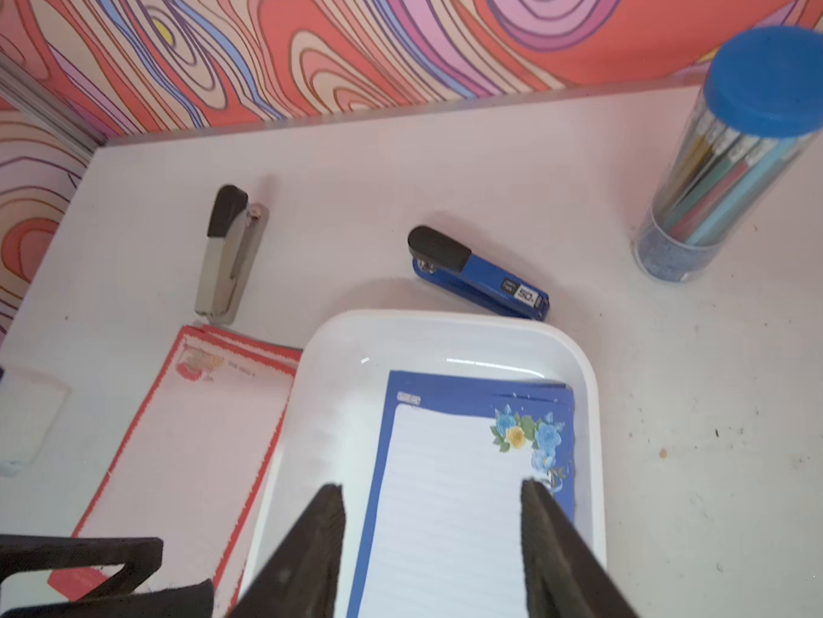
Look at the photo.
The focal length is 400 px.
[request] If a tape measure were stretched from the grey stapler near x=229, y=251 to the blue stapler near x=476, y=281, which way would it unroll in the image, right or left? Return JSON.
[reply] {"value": "right"}
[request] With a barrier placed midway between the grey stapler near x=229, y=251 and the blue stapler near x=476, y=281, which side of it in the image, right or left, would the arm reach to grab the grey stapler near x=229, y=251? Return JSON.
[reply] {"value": "left"}
